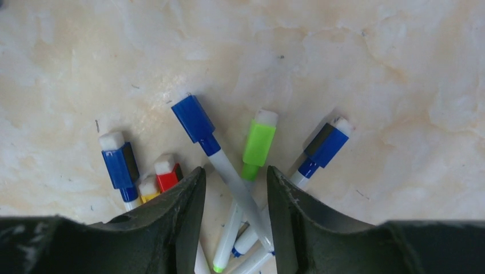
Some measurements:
(1) Find the true width of the blue cap at (191, 114). I need it in centimetres.
Solution: About 1.3 centimetres.
(2) What distance separates the blue cap at (191, 114) from the camera (centimetres)?
Solution: About 12.8 centimetres.
(3) What distance is the pen at (263, 124) from the camera at (centimetres)?
Solution: About 13.3 centimetres.
(4) The blue cap at (191, 114), length end to end (centimetres)?
Solution: About 3.2 centimetres.
